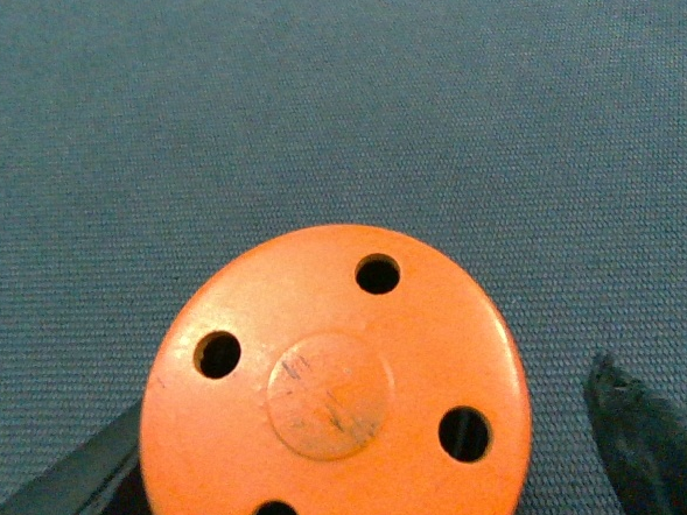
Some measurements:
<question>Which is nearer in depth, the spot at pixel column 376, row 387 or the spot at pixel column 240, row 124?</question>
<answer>the spot at pixel column 376, row 387</answer>
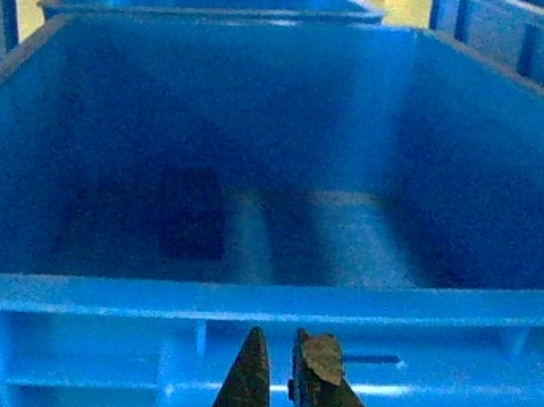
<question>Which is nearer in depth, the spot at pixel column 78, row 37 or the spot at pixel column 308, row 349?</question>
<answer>the spot at pixel column 308, row 349</answer>
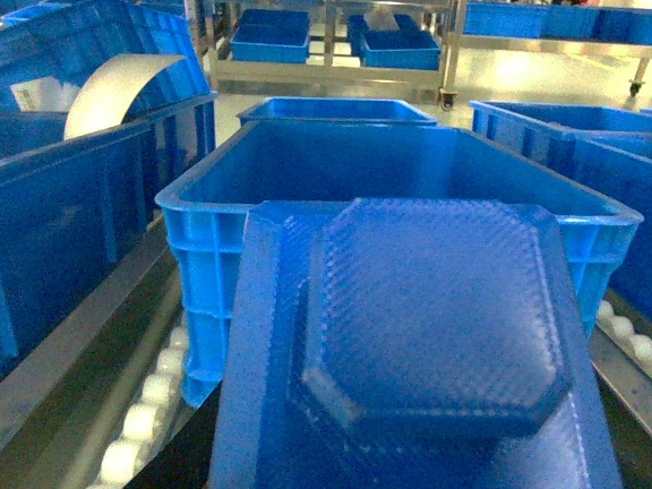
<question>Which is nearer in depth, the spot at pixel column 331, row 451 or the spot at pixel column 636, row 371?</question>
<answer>the spot at pixel column 331, row 451</answer>
